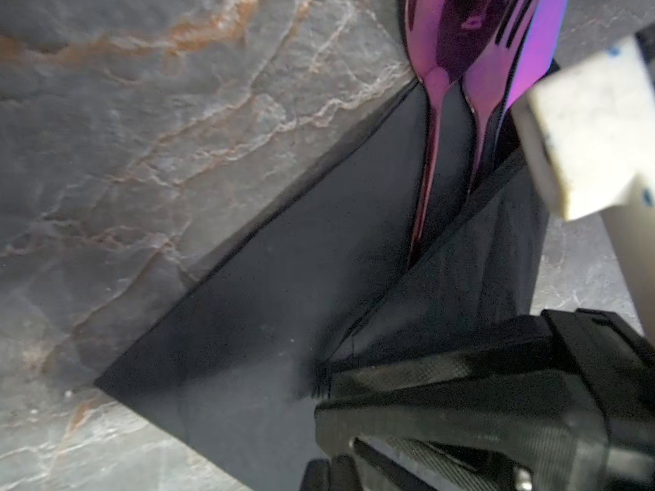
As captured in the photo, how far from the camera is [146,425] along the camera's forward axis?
0.113 meters

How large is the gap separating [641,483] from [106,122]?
141mm

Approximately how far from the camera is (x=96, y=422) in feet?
0.346

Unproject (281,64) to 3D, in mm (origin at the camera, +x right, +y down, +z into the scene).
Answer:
(-13, -48, 109)

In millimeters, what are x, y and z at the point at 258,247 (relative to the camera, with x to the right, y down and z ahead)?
(-22, 1, 116)

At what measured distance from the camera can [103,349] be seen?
0.336 ft

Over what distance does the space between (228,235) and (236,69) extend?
0.043 metres

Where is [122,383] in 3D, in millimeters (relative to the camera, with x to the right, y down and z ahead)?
(-61, 38, 105)

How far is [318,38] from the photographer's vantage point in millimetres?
112

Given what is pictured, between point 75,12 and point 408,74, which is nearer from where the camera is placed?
point 75,12

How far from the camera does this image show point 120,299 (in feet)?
0.334

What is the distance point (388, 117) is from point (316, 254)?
1.96 inches

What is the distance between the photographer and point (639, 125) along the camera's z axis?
0.246 feet

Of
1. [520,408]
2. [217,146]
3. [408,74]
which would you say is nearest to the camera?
[520,408]

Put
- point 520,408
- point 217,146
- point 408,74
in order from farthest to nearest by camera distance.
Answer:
point 408,74
point 217,146
point 520,408

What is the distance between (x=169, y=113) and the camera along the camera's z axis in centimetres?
9.8

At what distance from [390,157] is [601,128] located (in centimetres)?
6.4

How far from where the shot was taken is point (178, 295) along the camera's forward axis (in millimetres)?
109

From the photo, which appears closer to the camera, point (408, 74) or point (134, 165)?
point (134, 165)

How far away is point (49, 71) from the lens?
0.085 metres

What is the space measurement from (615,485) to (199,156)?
12.2 centimetres

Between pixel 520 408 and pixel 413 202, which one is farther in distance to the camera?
pixel 413 202

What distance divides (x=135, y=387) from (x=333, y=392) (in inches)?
2.70
